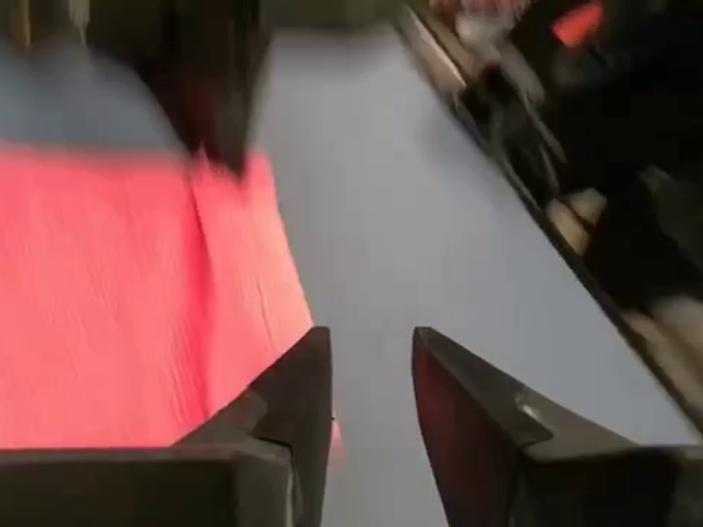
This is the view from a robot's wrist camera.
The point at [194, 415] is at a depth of 18.7 centimetres.
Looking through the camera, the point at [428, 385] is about 9.1 centimetres away.
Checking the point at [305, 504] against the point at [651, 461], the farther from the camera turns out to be the point at [305, 504].
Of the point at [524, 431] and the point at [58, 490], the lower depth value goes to the point at [58, 490].
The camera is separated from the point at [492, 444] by 6.6 centimetres.
